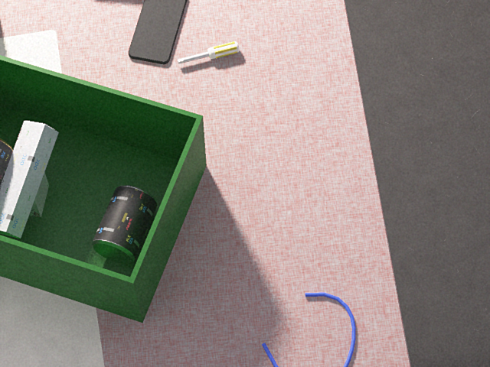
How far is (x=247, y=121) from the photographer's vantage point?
205.5cm

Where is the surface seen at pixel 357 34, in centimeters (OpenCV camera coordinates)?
(30.5, -40.3, 320.5)

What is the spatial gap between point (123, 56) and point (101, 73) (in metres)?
0.051

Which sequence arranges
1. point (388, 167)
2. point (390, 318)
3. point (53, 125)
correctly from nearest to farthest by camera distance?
point (390, 318)
point (53, 125)
point (388, 167)

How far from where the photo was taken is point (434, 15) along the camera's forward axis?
10.604 ft

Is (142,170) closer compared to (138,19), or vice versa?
(142,170)

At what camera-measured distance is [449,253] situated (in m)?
2.916

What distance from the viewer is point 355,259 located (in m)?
1.938

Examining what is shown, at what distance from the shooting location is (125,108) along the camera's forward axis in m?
1.917

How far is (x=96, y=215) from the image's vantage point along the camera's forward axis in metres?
1.972

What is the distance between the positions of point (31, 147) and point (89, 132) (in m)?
0.167

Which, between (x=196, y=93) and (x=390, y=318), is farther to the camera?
(x=196, y=93)

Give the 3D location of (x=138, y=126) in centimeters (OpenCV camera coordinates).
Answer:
(-17.6, -9.4, 195.7)

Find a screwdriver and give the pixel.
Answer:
[214, 52]

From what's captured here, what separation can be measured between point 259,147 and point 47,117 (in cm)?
36.8

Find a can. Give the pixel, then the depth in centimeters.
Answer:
(125, 224), 188.4 centimeters

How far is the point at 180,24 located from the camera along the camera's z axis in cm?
214.6

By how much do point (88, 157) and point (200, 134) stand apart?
0.776 feet

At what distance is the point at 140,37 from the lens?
6.969 ft
